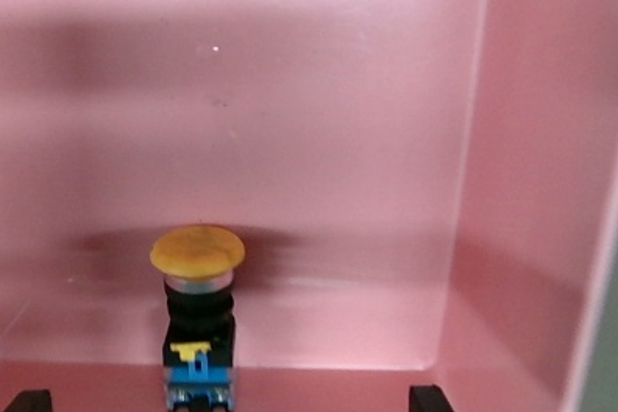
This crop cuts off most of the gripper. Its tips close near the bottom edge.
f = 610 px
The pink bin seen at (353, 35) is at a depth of 23.9 centimetres.
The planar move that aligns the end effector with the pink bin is 4.4 centimetres to the right and 10.7 centimetres up.
